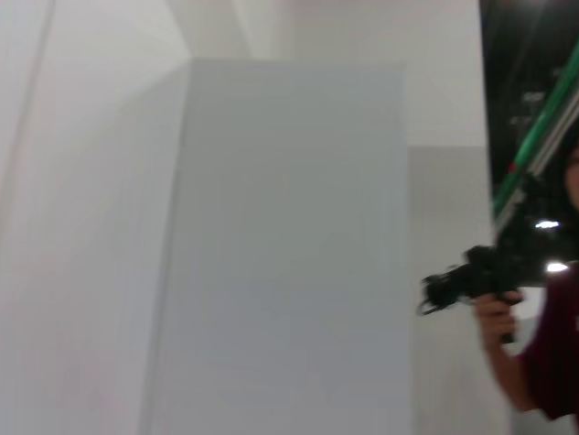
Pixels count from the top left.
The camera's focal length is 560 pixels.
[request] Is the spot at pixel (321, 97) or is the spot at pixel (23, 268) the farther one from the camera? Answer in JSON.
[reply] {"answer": "spot at pixel (321, 97)"}
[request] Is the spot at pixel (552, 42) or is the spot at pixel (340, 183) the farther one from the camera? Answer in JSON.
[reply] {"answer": "spot at pixel (552, 42)"}
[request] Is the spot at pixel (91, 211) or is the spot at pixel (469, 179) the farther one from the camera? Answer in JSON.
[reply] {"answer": "spot at pixel (469, 179)"}
